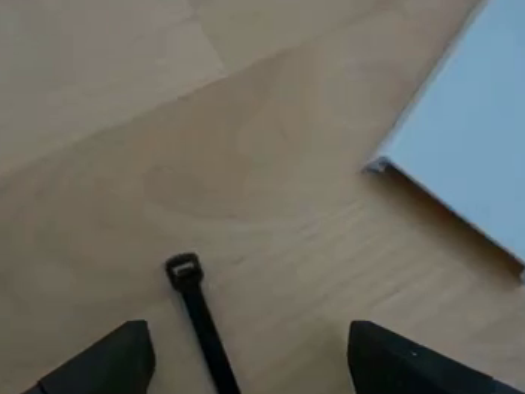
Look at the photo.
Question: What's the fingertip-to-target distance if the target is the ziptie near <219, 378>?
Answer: About 1 cm.

